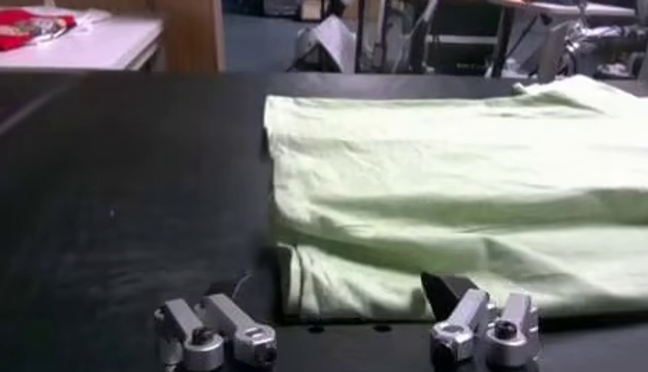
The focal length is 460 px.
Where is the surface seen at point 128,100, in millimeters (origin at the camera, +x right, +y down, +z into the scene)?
(-216, -95, 501)

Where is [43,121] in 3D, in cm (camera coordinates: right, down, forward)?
(-27.1, -6.2, 43.6)

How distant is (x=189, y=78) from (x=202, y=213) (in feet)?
1.091

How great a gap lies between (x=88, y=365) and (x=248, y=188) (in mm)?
170

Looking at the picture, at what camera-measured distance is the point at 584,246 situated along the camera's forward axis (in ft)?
0.897

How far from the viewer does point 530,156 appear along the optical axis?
39.4 cm

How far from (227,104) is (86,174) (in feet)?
0.629

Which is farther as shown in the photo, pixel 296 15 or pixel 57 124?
pixel 296 15

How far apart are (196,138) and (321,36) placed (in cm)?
287.0

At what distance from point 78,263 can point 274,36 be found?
16.299 ft

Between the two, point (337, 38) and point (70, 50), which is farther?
point (337, 38)

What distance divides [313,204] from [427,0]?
211.0 cm

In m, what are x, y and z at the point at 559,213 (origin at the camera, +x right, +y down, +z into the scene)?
(0.154, 0.018, 0.298)

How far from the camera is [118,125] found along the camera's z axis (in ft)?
1.430

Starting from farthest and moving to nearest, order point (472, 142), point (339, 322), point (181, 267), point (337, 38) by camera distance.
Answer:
point (337, 38) → point (472, 142) → point (181, 267) → point (339, 322)

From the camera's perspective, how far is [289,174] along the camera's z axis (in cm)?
34.4

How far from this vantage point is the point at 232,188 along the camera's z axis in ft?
1.112

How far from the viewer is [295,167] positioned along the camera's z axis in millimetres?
355

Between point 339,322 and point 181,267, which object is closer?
point 339,322

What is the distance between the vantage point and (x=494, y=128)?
47.1cm

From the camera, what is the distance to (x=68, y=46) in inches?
29.03

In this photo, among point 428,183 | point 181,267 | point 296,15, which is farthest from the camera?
point 296,15

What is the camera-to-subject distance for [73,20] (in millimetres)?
832
